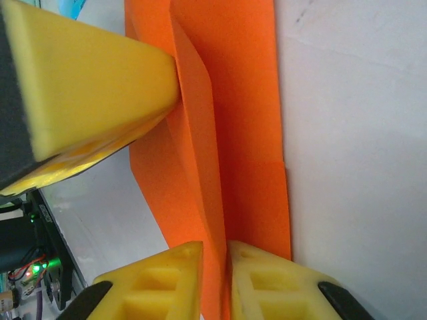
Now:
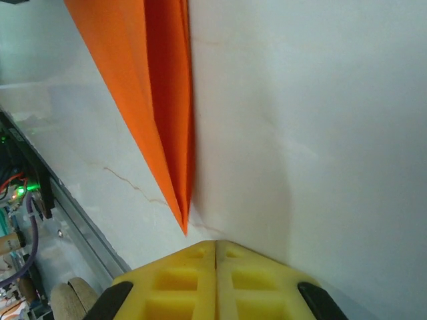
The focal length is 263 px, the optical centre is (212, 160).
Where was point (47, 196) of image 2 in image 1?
[66, 287]
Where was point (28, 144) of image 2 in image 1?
[56, 226]
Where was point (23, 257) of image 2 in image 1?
[12, 319]
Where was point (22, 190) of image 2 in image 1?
[37, 267]
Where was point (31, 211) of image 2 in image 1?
[40, 286]
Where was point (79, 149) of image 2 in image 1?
hidden
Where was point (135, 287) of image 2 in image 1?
on the gripper
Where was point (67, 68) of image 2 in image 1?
[127, 210]
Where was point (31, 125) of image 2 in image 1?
[66, 217]
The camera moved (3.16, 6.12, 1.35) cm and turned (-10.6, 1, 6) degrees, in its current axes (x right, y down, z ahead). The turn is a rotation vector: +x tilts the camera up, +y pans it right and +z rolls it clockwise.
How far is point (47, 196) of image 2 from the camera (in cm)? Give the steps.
Same point in image 1: (66, 287)
Lens distortion: small
Without the rotation = (66, 287) rotated by (10.6, -1, -6) degrees = (82, 246)
Shift in y = 246 - 196 = 50 px
Pixels from centre = 246 - 160 = 86 px
Depth = (focal length * move down - pixels from centre * move ahead) / shift = (263 * 6.12 - 86 * 1.35) / 50 = (1609.56 - 116.1) / 50 = 1493.46 / 50 = 29.9 cm
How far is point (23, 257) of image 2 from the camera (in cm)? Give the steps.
Same point in image 1: (12, 319)
Lens distortion: small
Without the rotation = (12, 319) rotated by (10.6, -1, -6) degrees = (38, 278)
Shift in y = 278 - 257 = 21 px
Pixels from centre = 278 - 160 = 118 px
Depth = (focal length * move down - pixels from centre * move ahead) / shift = (263 * 6.12 - 118 * 1.35) / 21 = (1609.56 - 159.3) / 21 = 1450.26 / 21 = 69.1 cm
